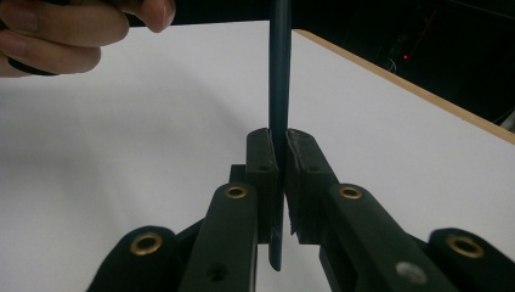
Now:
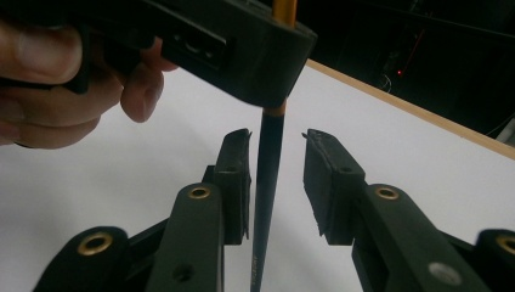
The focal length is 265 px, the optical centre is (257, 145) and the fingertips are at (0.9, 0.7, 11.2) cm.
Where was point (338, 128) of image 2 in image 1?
[339, 107]
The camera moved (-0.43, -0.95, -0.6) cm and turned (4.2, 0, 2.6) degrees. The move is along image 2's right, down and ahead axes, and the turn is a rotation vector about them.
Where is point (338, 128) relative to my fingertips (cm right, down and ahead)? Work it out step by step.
Same point in image 1: (339, 107)
Lens distortion: small
With the camera's turn undone = (339, 107) rotated by (-4.2, 0, -2.6) degrees = (337, 123)
Shift in y = 123 - 128 = -5 px, too small to triangulate
Depth by eye ≈ 33.6 cm
Right of the camera = (x - centre x) × depth / focal length = (338 - 257) × 33.6 / 265 = 10.3 cm
Down from the camera = (y - centre y) × depth / focal length = (128 - 145) × 33.6 / 265 = -2.2 cm
From the fingertips = (right, down, depth) - fingertips = (10.3, -2.2, 33.6) - (0.9, 0.7, 11.2) = (9.4, -2.9, 22.4) cm
If I closed now, would that point be between the fingertips? no
